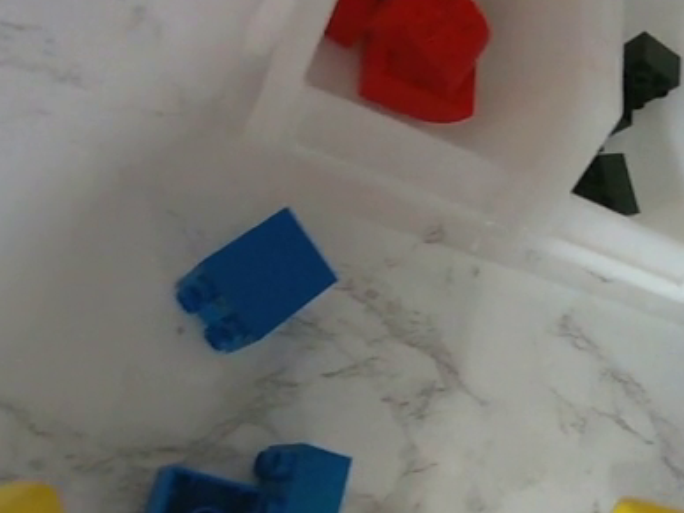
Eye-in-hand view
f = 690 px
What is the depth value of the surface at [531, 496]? 0.299 meters.
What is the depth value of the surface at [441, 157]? 0.267 meters.
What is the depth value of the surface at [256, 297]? 0.231 meters.
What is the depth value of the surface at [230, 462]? 0.244 meters.
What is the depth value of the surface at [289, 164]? 0.286 meters.
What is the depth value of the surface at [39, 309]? 0.230 meters.
